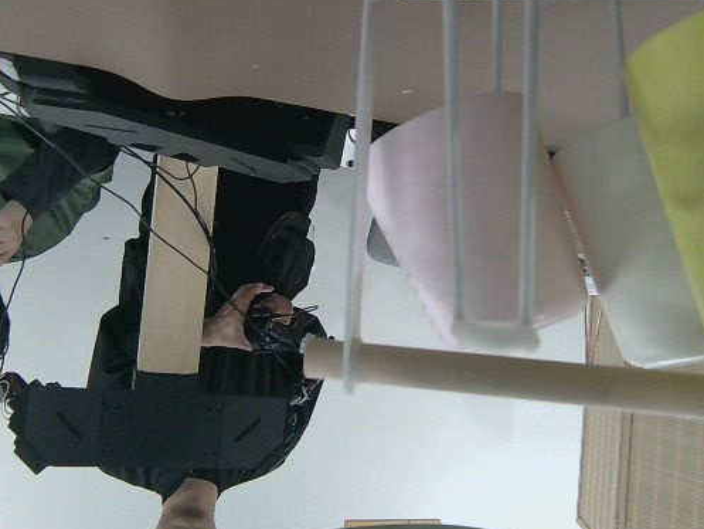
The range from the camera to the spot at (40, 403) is 996 millimeters.
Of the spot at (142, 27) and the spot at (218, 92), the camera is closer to the spot at (142, 27).
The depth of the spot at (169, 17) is 365 millimeters.
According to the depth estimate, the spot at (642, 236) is 219 millimeters from the camera.
